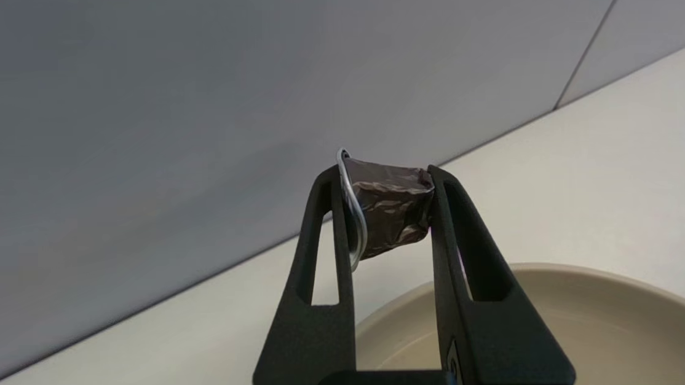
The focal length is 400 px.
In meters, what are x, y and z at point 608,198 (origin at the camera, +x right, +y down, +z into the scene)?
(0.151, 0.003, 0.217)

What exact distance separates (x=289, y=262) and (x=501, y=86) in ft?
0.46

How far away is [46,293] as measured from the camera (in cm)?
15.2

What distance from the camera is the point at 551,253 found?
0.20 m

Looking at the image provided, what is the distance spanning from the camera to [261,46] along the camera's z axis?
4.75 inches

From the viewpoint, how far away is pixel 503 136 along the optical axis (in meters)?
0.25

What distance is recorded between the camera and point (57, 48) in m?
0.10

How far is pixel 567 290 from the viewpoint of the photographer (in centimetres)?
16.5

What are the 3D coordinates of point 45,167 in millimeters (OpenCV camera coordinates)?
(-84, -7, 116)

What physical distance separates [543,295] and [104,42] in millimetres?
181

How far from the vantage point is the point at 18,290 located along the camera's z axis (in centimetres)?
14.5

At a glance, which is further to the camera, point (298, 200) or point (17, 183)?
point (298, 200)

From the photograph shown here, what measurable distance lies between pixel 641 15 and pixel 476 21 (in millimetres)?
136

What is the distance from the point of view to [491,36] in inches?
6.70

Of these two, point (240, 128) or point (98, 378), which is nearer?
point (240, 128)

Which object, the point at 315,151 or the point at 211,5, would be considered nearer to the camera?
the point at 211,5

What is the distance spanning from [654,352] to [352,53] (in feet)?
0.56

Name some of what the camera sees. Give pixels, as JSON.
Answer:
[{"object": "coffee capsule", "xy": [390, 213]}, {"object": "beige plate", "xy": [636, 277]}]
